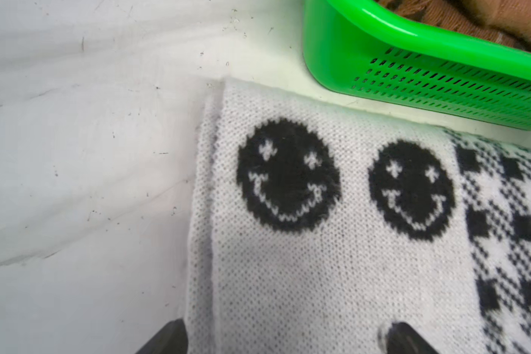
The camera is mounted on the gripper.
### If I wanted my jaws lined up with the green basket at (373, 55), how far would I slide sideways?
5.5 cm to the right

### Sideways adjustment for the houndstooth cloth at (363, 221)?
4.3 cm to the right

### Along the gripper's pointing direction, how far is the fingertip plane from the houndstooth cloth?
6.7 cm

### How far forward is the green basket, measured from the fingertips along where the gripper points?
13.1 cm

